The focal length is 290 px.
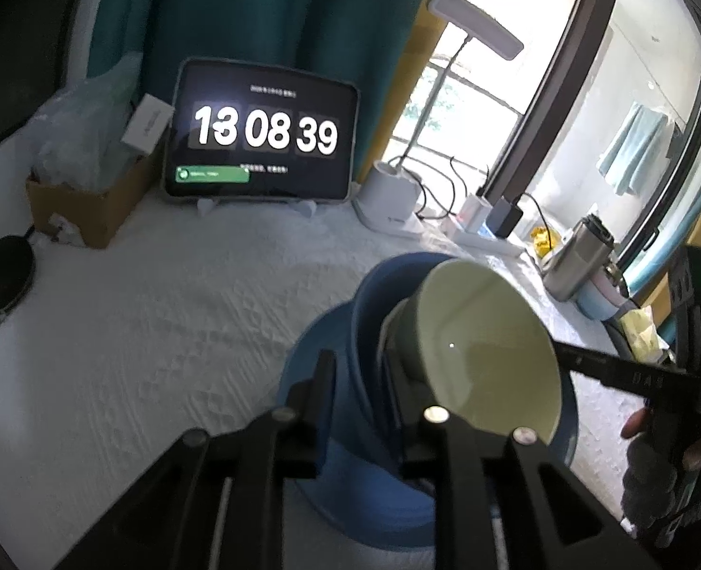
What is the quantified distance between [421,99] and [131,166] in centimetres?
200.1

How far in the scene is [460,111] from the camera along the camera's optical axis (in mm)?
1745

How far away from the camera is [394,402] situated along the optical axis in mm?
87

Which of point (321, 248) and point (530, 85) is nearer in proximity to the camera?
point (321, 248)

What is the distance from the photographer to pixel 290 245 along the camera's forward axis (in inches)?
12.27

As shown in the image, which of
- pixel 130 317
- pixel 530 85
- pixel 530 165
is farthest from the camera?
pixel 530 85

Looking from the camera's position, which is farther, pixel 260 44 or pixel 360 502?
pixel 260 44

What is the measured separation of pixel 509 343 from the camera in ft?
0.54

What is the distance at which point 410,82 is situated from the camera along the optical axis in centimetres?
34.0

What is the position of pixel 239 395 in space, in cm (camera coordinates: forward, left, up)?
(18.2, 7.7, -7.6)

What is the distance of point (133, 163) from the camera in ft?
0.67

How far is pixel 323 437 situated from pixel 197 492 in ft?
0.13

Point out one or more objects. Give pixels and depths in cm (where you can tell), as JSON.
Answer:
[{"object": "cream bowl", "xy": [486, 346], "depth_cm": 16.5}, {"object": "blue bowl", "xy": [372, 313], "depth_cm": 14.9}, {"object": "flat blue plate", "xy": [358, 499], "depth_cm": 13.7}, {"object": "cardboard box", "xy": [86, 204]}]

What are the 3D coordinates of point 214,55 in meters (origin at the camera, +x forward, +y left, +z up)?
(0.266, 0.182, 0.306)

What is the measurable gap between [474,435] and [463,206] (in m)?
0.45

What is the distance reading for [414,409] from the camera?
0.08m

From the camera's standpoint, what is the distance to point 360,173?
0.45m

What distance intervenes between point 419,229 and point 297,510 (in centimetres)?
38.9
